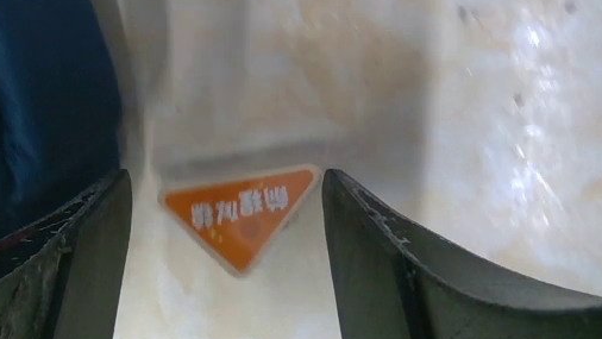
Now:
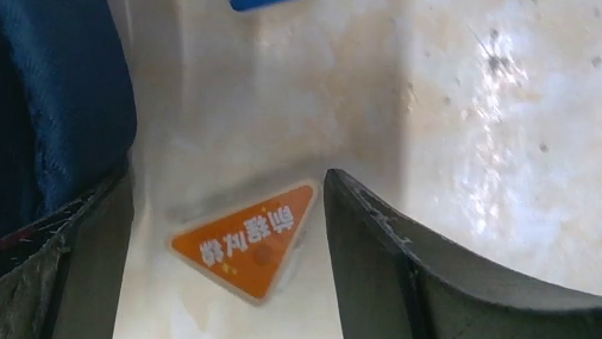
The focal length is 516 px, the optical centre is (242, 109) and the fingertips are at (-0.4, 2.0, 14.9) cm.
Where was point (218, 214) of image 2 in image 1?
[210, 180]
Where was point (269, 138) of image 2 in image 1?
[244, 101]
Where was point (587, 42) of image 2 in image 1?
out of view
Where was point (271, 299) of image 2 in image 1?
[257, 271]
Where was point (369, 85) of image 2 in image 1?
[338, 42]
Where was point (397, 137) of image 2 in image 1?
[369, 95]
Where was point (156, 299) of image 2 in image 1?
[143, 260]
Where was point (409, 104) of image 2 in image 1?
[379, 60]
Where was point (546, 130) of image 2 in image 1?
[520, 81]
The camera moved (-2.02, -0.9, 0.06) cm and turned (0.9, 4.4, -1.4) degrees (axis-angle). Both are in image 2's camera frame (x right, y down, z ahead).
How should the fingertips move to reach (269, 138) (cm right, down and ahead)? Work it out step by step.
In image 1: (244, 101)
Lens distortion: small
Without the rotation = (244, 101) rotated by (-0.9, -4.4, 1.4) degrees = (204, 109)
Parallax in x = 204 - 269 = -65 px
Pixels from centre = 204 - 242 = -38 px
Depth = (focal length * move right - pixels from centre * move ahead) / parallax = (516 * (-2.02) - (-38) * 0.06) / (-65) = (-1042.32 - (-2.28)) / (-65) = -1040.04 / (-65) = 16.0 cm
Right of the camera = (x - centre x) * depth / focal length = (269 - 242) * 16.0 / 516 = 0.8 cm
Down from the camera = (y - centre y) * depth / focal length = (138 - 109) * 16.0 / 516 = 0.9 cm
Offset = (right, down, depth) - fingertips = (0.8, 0.9, 16.0) - (-0.4, 2.0, 14.9) = (1.2, -1.1, 1.1) cm
Would the fingertips close on that exact spot? no
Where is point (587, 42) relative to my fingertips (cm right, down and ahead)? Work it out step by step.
In image 1: out of view, so can't triangulate
Depth by eye ~ 13.2 cm
Right of the camera = (x - centre x) * depth / focal length = (587 - 242) * 13.2 / 516 = 8.8 cm
Down from the camera = (y - centre y) * depth / focal length = (42 - 109) * 13.2 / 516 = -1.7 cm
Offset = (right, down, depth) - fingertips = (8.8, -1.7, 13.2) - (-0.4, 2.0, 14.9) = (9.2, -3.7, -1.7) cm
Would the fingertips close on that exact spot? no
